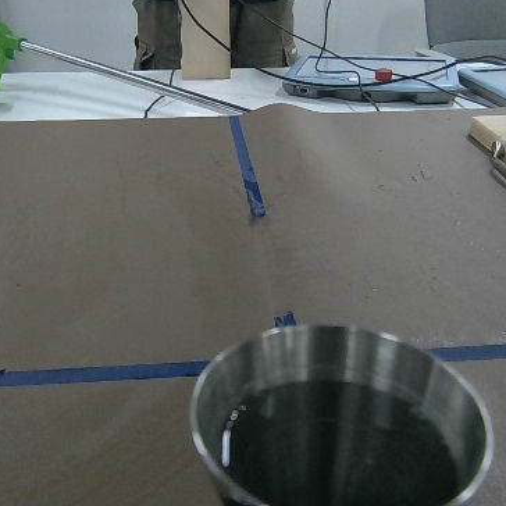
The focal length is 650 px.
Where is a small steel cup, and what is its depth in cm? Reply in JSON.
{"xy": [320, 389], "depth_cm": 17.1}
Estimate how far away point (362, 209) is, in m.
0.45
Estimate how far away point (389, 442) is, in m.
0.17
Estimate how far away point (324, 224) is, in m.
0.43
